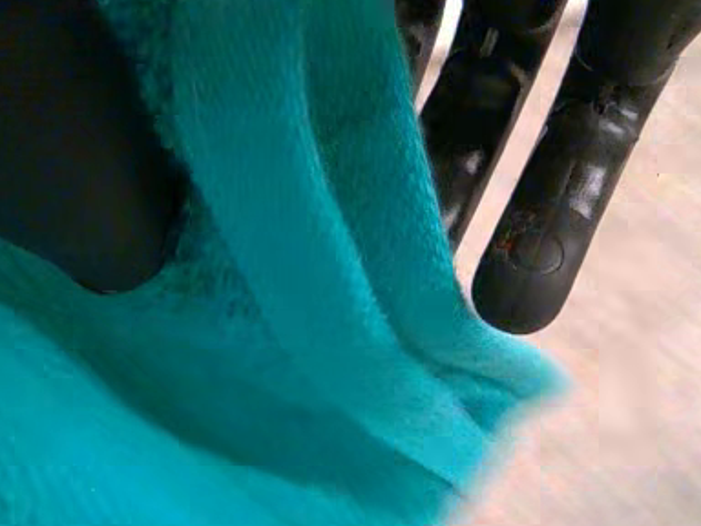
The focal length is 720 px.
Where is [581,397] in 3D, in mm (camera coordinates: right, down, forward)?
(198, 116, 626)

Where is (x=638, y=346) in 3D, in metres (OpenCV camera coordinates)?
(0.248, 0.073, 0.636)

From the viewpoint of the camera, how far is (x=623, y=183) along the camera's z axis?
0.728m

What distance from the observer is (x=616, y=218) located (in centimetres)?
71.2

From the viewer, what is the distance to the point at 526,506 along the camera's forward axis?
0.590 m

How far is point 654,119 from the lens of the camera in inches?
29.84

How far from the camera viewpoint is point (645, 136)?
0.749m

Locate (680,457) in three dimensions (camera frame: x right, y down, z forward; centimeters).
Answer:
(26.1, 15.5, 57.7)

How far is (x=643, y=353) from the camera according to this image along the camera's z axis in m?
0.632

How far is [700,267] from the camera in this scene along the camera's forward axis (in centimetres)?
65.9

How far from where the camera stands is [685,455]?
1.892ft

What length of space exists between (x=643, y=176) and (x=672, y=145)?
0.147ft

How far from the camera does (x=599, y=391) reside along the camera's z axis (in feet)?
2.050
